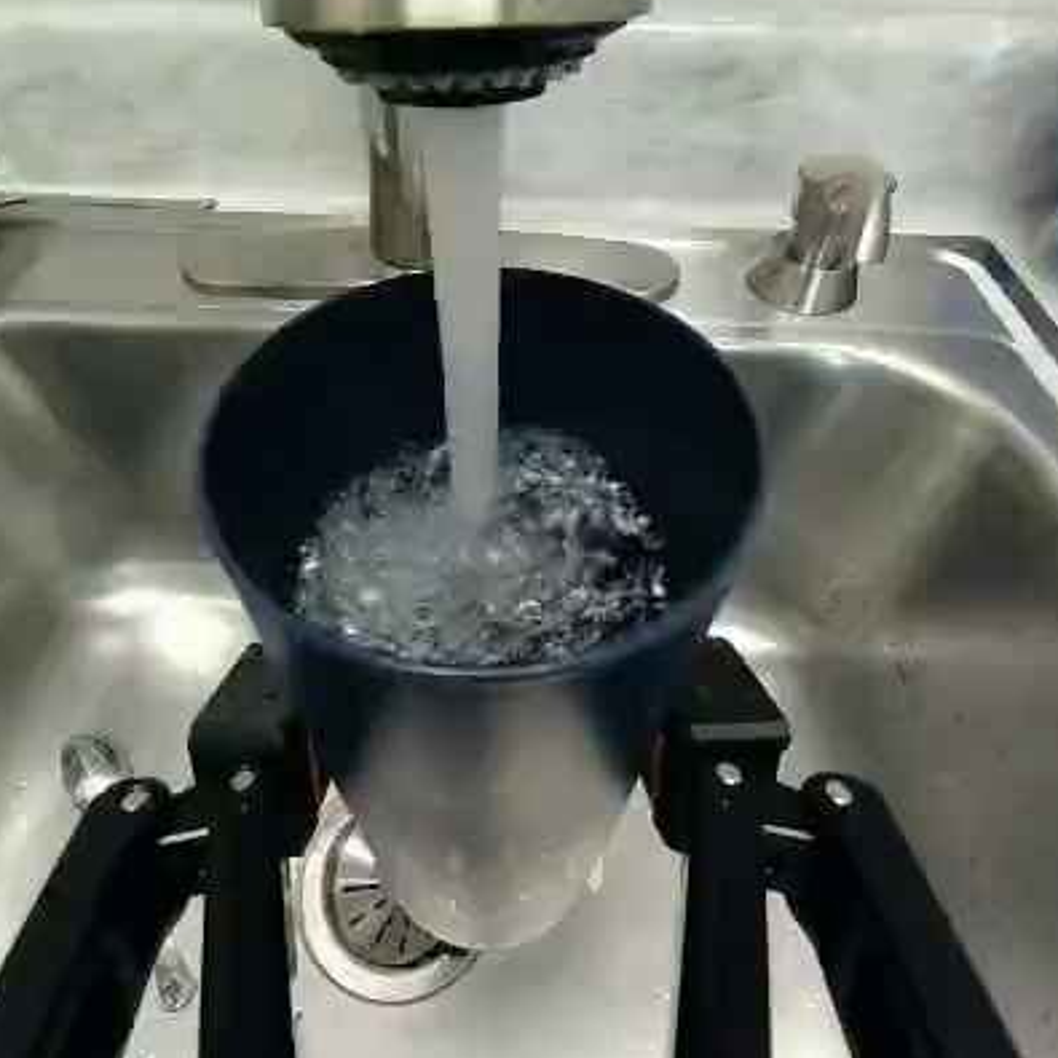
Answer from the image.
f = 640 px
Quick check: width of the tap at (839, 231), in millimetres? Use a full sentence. In reality, the tap at (839, 231) is 45 mm wide.
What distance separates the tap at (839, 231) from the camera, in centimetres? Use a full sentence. The distance from the camera to the tap at (839, 231) is 28 cm.
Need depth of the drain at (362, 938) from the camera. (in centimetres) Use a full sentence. Along the camera's viewing axis, the drain at (362, 938) is 33 cm out.
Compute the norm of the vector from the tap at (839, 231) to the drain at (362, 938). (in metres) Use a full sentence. The distance of the tap at (839, 231) from the drain at (362, 938) is about 0.42 m.
